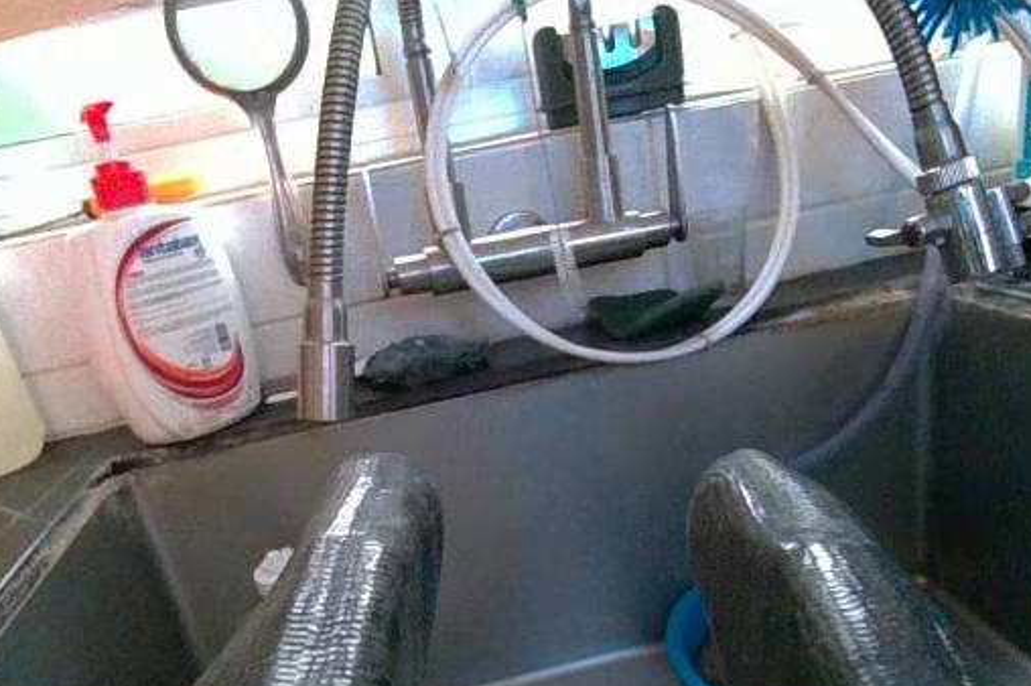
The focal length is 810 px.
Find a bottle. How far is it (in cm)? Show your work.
Position in the image: (173, 358)
Endpoints: (102, 101), (197, 435)
Apparent size = √((197 − 102)² + (435 − 101)²) = 347 px
True size ≈ 18.7 cm
Distance from the camera = focal length × true size / apparent size = 810 × 18.7 / 347 = 43.7 cm
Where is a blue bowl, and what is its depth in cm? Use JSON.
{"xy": [689, 622], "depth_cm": 51.9}
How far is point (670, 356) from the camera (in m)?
0.475
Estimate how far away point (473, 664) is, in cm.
54.1
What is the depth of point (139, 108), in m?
0.546
